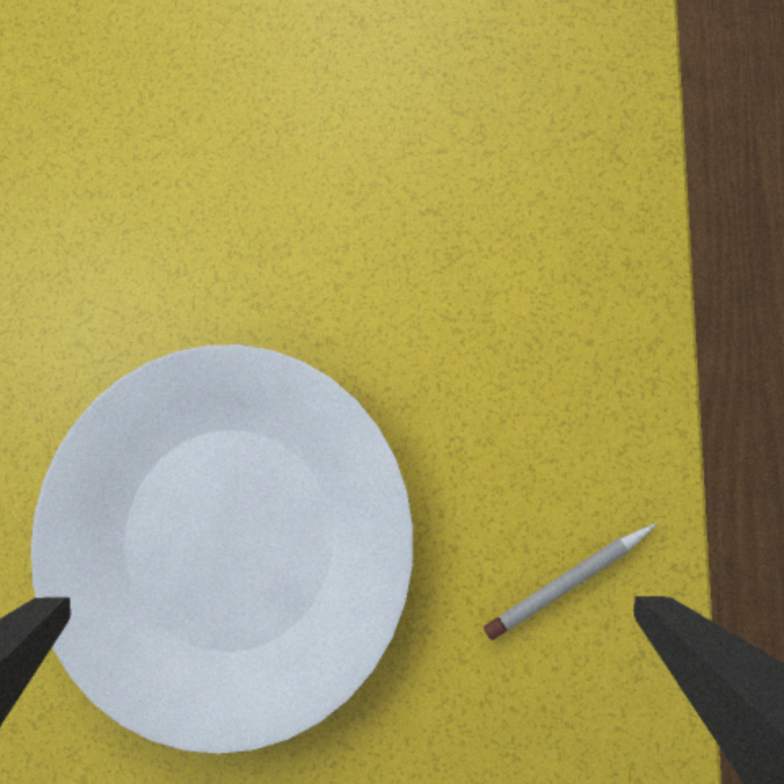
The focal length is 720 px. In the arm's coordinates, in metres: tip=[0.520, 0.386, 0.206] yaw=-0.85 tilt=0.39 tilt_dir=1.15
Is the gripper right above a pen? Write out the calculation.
Pen: at (564, 583)
Spot straight below the gripper: (435, 543)
Error right in the image ≈ 0.066 m
Error up in the image ≈ -0.019 m
Image right, in the arm's axes = (cos(yaw), sin(yaw)) = (cos(-0.85), sin(-0.85)) = (0.660, -0.751)
Image up, in the arm's axes = (-sin(yaw), cos(yaw)) = (0.751, 0.660)
Move = error right * image right + error up * image up = 0.066 * (0.660, -0.751) + (-0.019) * (0.751, 0.660) = (0.029, -0.062) m
Goal = tip + move = (0.520, 0.386) + (0.029, -0.062) = (0.549, 0.324) m
Distance to move = sqrt(0.029^2 + (-0.062)^2) = 0.068 m
Lined up (within 0.02 m)? 0.068 >= 0.02, so no
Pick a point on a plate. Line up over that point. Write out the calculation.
Plate: at (222, 547)
Spot straight below the gripper: (435, 543)
Error right in the image ≈ -0.120 m
Error up in the image ≈ -0.003 m
Image right, in the arm's axes = (cos(yaw), sin(yaw)) = (cos(-0.85), sin(-0.85)) = (0.660, -0.751)
Image up, in the arm's axes = (-sin(yaw), cos(yaw)) = (0.751, 0.660)
Move = error right * image right + error up * image up = -0.120 * (0.660, -0.751) + (-0.003) * (0.751, 0.660) = (-0.081, 0.088) m
Goal = tip + move = (0.520, 0.386) + (-0.081, 0.088) = (0.439, 0.474) m
Distance to move = sqrt((-0.081)^2 + 0.088^2) = 0.120 m
Lined up to begin with (within 0.02 m)? 0.120 >= 0.02, so no
